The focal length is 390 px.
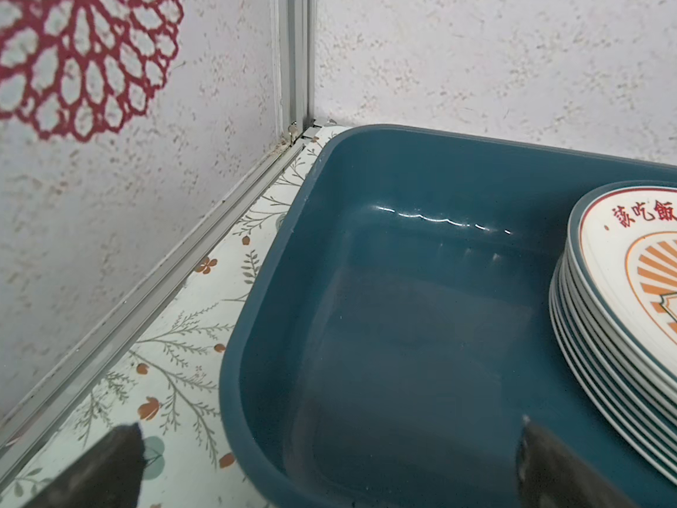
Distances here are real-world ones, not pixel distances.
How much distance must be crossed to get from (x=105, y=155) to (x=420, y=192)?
0.23 m

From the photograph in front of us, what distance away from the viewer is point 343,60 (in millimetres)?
445

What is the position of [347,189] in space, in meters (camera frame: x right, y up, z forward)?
(0.006, 0.046, 0.297)

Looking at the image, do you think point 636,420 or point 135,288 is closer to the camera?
point 636,420

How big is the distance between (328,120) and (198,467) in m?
0.40

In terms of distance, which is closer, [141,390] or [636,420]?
[636,420]

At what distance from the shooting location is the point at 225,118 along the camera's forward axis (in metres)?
0.38

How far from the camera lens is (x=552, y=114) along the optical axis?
1.317 feet

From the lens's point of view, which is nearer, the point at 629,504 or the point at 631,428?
the point at 629,504

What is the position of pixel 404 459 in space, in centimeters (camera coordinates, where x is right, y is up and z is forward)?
(3.2, -9.4, 20.2)

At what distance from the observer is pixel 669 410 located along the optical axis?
174 millimetres

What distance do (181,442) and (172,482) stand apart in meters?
0.02

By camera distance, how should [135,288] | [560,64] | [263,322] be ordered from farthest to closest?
[560,64]
[135,288]
[263,322]

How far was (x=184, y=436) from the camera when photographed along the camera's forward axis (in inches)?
8.15

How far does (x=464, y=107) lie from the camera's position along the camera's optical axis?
0.43 meters

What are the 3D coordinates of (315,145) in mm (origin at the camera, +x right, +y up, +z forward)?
(-27, 110, 414)

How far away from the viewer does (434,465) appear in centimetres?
20.2

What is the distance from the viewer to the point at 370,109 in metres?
0.47

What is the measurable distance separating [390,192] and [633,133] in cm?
26.8

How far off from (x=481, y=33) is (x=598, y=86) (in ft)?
0.40

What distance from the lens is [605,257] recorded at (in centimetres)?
22.8

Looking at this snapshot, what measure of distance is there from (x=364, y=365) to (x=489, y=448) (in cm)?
7.4

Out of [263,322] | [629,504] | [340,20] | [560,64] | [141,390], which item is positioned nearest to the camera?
[629,504]
